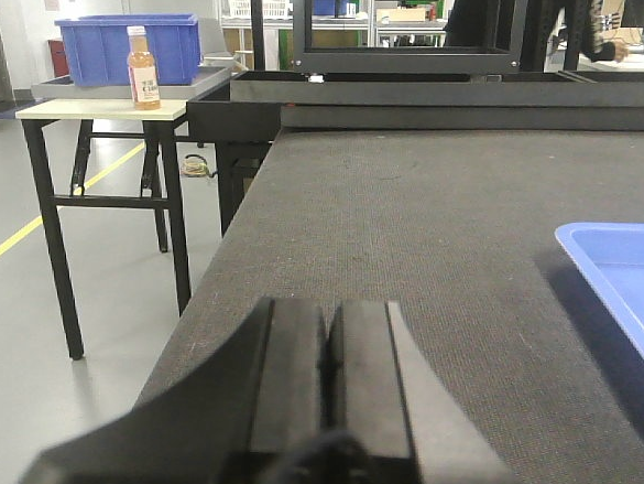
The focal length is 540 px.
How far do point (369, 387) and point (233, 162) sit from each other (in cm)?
122.3

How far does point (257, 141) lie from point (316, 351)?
114.0 cm

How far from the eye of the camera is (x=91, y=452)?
0.062 meters

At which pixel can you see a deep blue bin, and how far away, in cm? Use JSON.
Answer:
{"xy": [100, 55], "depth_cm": 126.2}

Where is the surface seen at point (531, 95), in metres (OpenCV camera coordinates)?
(0.358, -0.251, 0.931)

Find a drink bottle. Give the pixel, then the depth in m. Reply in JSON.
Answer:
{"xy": [142, 68], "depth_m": 1.139}

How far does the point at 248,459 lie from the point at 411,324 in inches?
13.43

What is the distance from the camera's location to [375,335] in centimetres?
10.0

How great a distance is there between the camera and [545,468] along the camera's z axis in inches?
11.04

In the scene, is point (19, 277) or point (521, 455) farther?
point (19, 277)

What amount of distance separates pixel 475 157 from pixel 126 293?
1.569 m

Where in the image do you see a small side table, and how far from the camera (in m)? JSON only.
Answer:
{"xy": [97, 110], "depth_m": 1.209}

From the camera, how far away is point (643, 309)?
42.2 centimetres

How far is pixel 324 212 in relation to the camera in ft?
2.007

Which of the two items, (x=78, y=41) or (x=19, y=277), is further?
(x=19, y=277)

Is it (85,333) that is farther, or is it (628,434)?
(85,333)

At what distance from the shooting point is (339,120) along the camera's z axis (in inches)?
37.02

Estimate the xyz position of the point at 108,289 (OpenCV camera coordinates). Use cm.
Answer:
(-79.9, 17.7, 204.4)

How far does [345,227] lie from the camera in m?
0.569

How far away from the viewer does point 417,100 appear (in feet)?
3.071
